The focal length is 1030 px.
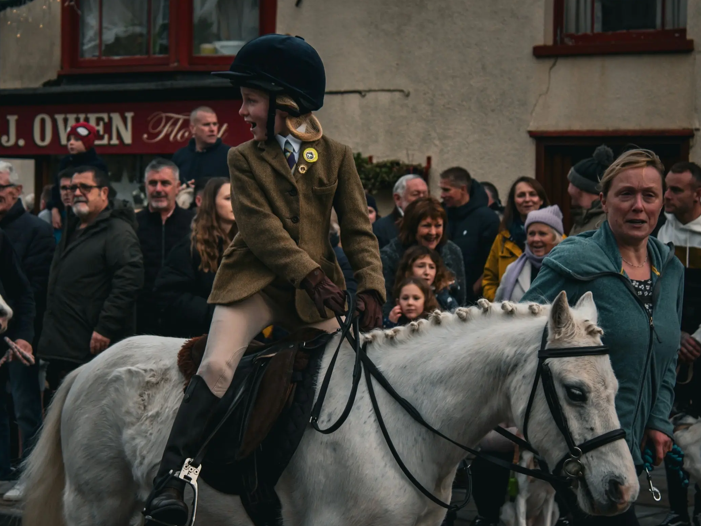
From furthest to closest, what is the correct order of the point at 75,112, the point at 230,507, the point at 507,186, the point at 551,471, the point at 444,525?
the point at 75,112, the point at 507,186, the point at 444,525, the point at 230,507, the point at 551,471

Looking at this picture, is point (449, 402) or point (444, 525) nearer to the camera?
point (449, 402)

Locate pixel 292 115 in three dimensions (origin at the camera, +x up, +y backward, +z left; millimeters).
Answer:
(655, -4564, 257)

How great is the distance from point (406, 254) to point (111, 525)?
3.64 m

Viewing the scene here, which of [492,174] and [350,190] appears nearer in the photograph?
[350,190]

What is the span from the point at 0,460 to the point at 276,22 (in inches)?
324

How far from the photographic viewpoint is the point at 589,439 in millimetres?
3724

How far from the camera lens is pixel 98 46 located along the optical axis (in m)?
16.2

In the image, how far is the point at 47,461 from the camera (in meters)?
5.48

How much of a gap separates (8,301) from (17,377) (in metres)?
0.70

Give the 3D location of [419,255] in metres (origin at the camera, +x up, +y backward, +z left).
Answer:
(0.06, -8.01, -0.54)

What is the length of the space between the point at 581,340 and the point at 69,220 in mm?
5842

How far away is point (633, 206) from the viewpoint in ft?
14.1

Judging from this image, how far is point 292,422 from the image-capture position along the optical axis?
14.3ft

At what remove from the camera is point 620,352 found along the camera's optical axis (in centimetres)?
423

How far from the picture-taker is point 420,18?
13563 mm

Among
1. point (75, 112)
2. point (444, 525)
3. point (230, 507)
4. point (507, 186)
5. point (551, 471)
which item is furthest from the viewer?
point (75, 112)

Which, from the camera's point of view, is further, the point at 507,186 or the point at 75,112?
the point at 75,112

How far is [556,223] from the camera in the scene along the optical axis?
307 inches

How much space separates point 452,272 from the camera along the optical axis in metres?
8.20

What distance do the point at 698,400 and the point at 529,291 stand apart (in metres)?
3.25

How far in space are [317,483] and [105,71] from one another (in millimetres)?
12803

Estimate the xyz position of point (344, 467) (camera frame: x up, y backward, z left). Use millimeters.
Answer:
(-830, -4167, 25)
